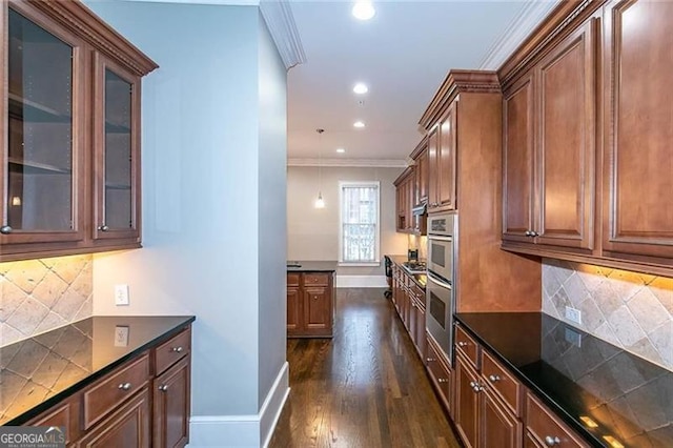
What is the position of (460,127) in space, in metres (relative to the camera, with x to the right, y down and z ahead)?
(0.86, -0.67, 2.41)

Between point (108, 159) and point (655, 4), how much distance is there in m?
2.51

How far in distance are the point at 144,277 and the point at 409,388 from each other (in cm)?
250

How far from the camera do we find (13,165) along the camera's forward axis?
1.40m

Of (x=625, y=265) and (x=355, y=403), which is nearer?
(x=625, y=265)

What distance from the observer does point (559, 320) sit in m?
2.24

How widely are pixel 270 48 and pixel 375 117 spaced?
2.59 meters

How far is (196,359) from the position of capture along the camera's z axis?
7.50 feet

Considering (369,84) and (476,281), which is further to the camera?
(369,84)

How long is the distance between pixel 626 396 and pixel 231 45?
273cm

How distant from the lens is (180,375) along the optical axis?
84.0 inches

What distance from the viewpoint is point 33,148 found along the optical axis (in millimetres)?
1493

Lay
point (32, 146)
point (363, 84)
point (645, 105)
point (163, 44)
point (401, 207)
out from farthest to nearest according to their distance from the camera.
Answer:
point (401, 207) > point (363, 84) > point (163, 44) > point (32, 146) > point (645, 105)

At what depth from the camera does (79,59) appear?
5.54ft

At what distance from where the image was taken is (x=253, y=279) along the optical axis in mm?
2291

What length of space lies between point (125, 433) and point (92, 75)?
5.79 ft

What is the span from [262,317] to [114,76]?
1.71 metres

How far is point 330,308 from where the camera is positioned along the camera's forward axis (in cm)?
469

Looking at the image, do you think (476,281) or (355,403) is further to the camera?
(355,403)

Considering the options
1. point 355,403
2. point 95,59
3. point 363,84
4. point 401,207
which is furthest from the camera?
point 401,207

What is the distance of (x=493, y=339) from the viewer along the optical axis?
191cm

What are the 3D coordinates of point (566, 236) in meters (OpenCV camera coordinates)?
(1.12, 0.06, 1.68)

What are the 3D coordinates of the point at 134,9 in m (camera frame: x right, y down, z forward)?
(-1.35, -1.42, 2.30)
